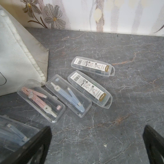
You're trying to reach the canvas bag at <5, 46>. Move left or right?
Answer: left
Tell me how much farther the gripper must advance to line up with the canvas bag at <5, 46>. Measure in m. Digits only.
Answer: 0.142
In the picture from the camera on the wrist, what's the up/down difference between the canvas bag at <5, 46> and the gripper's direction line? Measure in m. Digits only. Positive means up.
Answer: 0.058
